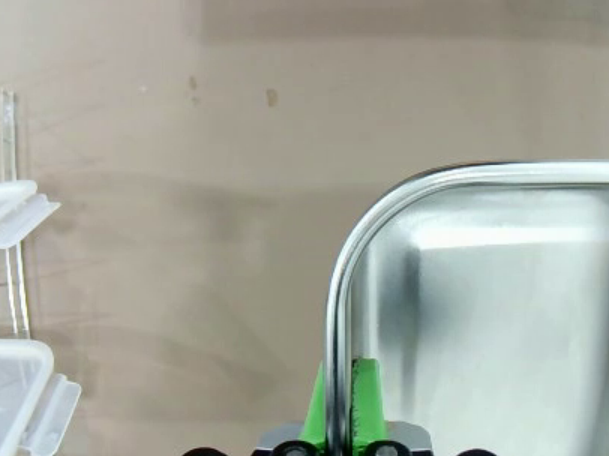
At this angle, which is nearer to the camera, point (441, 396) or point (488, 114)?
point (441, 396)

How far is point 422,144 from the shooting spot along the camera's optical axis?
370 millimetres

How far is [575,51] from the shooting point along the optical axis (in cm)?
36.5

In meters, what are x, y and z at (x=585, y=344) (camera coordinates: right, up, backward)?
(0.112, -0.046, -0.194)

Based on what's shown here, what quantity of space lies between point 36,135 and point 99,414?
0.22 m

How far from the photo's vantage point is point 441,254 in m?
0.19

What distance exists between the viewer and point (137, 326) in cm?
38.0

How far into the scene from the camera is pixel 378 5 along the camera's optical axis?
372 mm

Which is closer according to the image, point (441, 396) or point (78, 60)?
point (441, 396)

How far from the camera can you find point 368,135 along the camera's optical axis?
371 millimetres

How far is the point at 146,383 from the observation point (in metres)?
0.38

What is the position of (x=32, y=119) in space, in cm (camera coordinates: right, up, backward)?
(-21.4, 8.6, -38.5)

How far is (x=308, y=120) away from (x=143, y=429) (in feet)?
0.85

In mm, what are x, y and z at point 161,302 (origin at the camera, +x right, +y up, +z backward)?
(-103, -53, -379)

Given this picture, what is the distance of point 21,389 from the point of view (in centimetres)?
31.3

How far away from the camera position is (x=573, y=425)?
0.20m

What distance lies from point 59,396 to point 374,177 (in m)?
0.25

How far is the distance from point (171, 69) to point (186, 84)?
0.056ft

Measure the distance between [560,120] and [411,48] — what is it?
12.2 centimetres

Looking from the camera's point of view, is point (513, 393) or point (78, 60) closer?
point (513, 393)

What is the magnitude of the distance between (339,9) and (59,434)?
338mm
